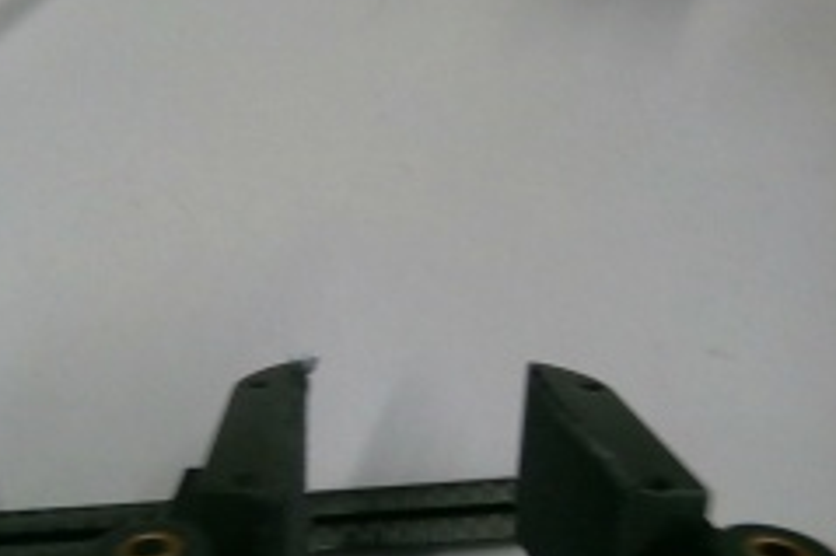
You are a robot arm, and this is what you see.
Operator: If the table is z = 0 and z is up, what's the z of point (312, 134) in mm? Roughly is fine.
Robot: 0 millimeters.
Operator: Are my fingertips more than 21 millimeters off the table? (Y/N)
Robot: Y.
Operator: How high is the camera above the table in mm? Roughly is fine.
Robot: 138 millimeters.
